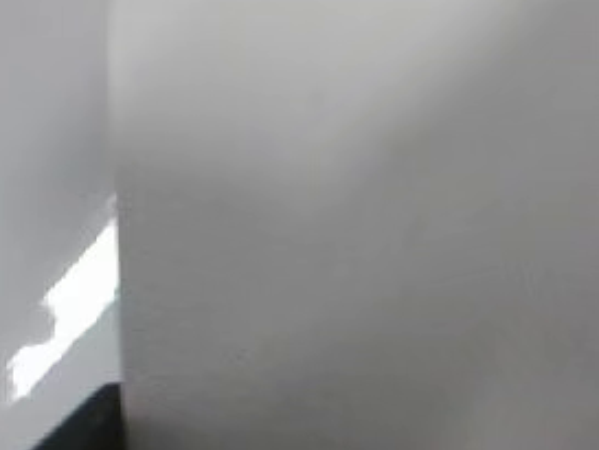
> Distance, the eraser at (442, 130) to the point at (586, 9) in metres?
Around 0.016 metres.
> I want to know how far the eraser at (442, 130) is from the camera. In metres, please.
Around 0.095 metres.
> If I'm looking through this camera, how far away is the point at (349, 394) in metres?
Around 0.103 metres.
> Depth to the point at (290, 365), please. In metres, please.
Around 0.103 metres.
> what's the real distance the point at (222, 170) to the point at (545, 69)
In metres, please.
Around 0.030 metres.
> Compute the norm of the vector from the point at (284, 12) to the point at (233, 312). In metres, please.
Around 0.028 metres.
